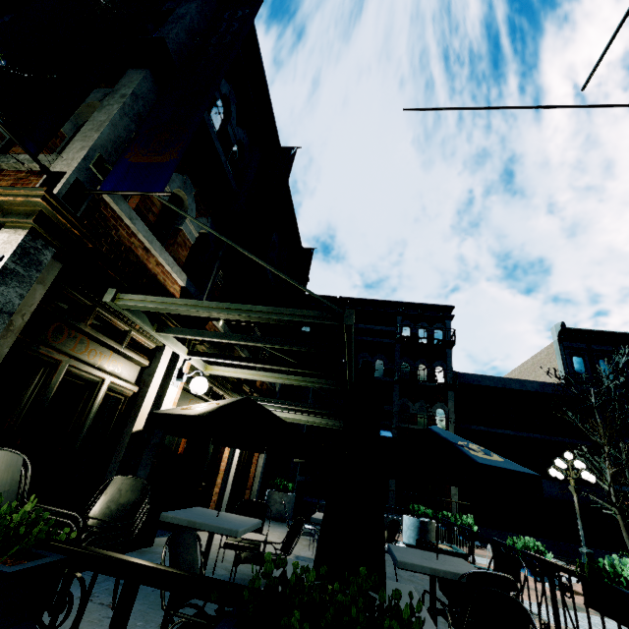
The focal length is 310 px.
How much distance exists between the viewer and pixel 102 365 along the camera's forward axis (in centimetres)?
433

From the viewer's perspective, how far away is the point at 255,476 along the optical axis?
427 inches

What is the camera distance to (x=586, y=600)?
3.79 m

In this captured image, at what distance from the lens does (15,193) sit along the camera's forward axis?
2.90 meters

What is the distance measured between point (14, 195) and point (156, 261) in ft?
6.78

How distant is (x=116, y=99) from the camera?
12.8ft

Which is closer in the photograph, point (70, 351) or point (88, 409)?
point (70, 351)

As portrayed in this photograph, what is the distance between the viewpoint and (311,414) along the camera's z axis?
893cm

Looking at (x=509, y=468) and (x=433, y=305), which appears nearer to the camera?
(x=509, y=468)

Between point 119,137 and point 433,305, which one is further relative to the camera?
point 433,305

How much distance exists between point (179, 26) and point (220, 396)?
721cm

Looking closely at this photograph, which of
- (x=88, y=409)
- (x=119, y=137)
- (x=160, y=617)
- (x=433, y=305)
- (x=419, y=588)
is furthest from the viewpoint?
(x=433, y=305)

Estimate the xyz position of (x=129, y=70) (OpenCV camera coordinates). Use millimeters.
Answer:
(-2487, -3279, 4223)

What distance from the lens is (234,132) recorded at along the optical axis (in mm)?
7000

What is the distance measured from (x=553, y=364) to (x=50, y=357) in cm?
2942

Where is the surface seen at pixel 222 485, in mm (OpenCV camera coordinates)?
(-2372, 4401, 8117)

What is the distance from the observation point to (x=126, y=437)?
15.4ft

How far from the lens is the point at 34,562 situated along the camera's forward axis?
60.4 inches

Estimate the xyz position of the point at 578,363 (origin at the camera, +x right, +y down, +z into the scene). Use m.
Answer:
(17.96, 3.31, 21.41)

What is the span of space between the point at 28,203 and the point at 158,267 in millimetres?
2091

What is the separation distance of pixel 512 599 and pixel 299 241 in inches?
455

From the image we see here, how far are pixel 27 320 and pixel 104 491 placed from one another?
222 centimetres

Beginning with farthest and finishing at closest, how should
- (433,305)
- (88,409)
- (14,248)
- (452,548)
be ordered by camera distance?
(433,305), (452,548), (88,409), (14,248)
